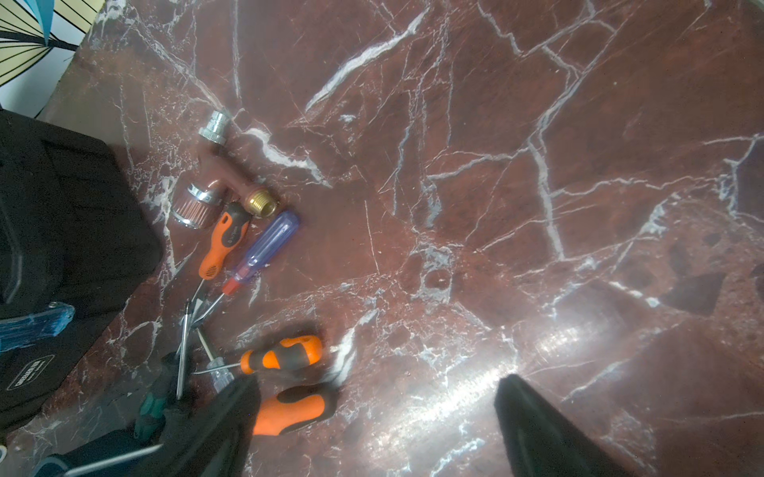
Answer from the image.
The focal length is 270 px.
**How much reach is still needed along the approach axis to get level with the orange screwdriver at <295, 353>? Measure in mm.**
roughly 101 mm

**Tell me if the tool tip is pointed at the orange screwdriver at <295, 353> with no more than 50 mm of miss.**
no

**Sideways adjustment for the orange handle at <229, 232>? Measure in mm.**
140 mm left

**How much farther forward along the gripper's axis is the orange handle at <229, 232> than the fingertips? Measure in mm.**
roughly 164 mm

